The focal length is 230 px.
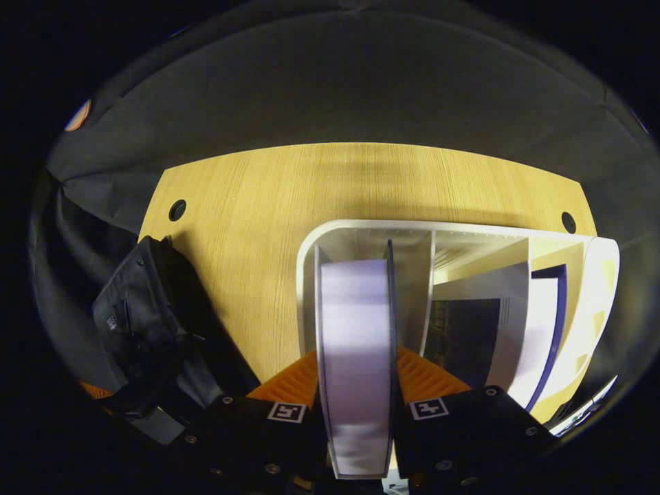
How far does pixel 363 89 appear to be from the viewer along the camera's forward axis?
0.212m

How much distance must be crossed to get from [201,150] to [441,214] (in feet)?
1.659

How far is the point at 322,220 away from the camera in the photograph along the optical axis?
1.136 feet

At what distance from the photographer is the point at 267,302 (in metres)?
0.322

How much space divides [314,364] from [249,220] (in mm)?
312

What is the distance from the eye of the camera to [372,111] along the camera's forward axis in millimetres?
266

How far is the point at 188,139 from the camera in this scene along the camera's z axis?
316mm

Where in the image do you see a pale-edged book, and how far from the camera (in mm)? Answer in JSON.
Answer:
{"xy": [355, 343], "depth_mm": 103}

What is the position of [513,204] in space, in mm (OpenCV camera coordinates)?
(348, -99, 307)

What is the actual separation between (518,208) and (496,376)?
0.393 m

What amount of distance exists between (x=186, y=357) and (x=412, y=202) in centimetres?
44.5

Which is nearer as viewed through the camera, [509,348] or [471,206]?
[509,348]

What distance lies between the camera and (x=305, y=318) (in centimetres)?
13.7

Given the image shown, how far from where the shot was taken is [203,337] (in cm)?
25.4

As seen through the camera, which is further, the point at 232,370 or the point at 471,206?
the point at 471,206

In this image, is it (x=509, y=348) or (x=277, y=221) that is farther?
(x=277, y=221)

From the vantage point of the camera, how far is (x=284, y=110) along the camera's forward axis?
0.890 ft

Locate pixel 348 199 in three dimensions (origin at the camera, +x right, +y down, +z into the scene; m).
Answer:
(0.029, -0.089, 0.351)
